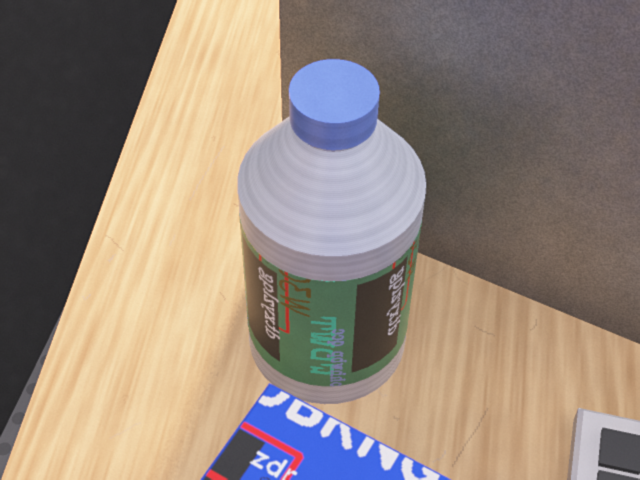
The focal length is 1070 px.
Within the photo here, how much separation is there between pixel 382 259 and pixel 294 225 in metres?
0.035

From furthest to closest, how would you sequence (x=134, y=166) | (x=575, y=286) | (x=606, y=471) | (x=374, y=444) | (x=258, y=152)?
(x=134, y=166)
(x=575, y=286)
(x=606, y=471)
(x=258, y=152)
(x=374, y=444)

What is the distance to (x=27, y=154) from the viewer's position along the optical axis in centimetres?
108.5

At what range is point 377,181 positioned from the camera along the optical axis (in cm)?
36.9

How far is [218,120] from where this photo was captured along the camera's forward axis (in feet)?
1.818

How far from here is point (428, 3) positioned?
1.282 feet

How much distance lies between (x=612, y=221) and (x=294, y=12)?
0.497 ft

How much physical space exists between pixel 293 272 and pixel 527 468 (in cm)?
13.5

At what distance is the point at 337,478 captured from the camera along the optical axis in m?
0.236

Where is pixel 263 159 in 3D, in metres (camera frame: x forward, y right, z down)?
(0.379, -0.020, -0.028)

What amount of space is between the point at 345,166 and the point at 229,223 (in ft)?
0.525

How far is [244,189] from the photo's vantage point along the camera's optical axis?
0.385 metres

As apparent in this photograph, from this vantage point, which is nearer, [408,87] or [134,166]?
[408,87]

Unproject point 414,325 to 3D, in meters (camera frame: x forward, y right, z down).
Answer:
(0.478, 0.042, 0.038)

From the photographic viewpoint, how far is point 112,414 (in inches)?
17.69

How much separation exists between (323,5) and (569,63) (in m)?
0.099

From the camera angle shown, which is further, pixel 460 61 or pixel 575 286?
pixel 575 286

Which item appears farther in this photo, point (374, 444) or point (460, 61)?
point (460, 61)

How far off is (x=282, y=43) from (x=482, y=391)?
17.0cm

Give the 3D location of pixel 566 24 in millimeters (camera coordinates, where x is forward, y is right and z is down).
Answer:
(368, 85, -74)

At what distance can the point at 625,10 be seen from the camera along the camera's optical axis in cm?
35.3

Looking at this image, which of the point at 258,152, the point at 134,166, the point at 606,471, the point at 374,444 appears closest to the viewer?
the point at 374,444

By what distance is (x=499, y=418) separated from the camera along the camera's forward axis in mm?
450
